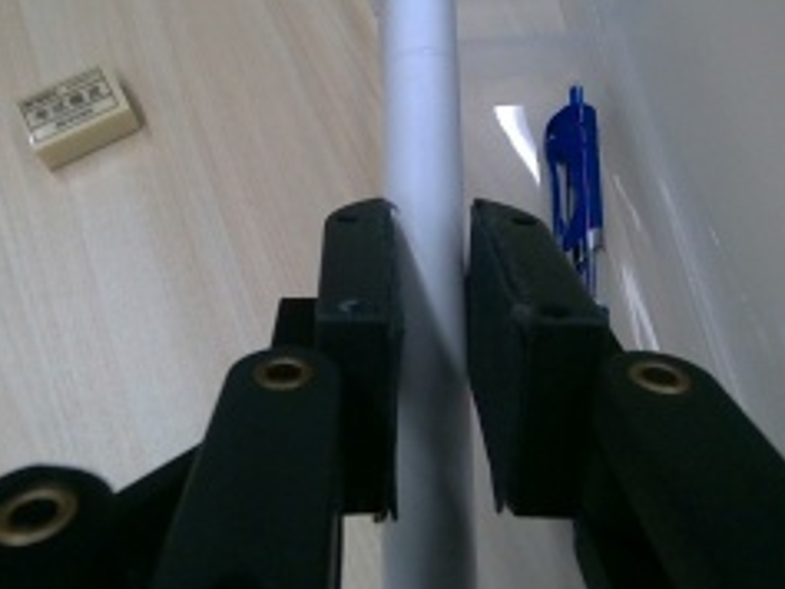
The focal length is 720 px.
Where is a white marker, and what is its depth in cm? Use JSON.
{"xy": [425, 120], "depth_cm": 10.6}
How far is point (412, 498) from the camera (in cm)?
8.5
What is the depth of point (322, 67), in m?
0.248
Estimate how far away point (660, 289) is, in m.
0.211
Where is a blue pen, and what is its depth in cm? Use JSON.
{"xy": [574, 183], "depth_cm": 21.6}
